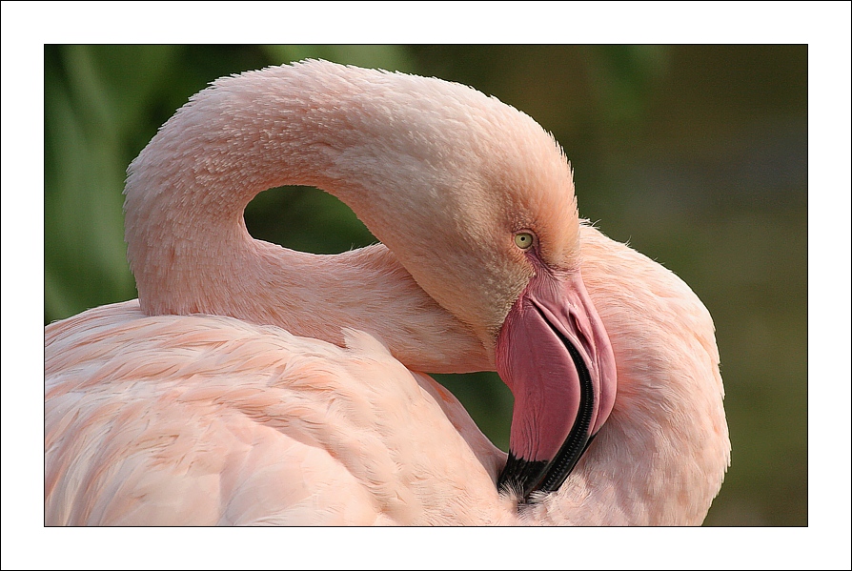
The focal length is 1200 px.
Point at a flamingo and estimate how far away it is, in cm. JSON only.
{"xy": [369, 333], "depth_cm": 66.6}
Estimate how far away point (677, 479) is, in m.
0.656
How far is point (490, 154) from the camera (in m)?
0.621
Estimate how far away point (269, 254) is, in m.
0.681
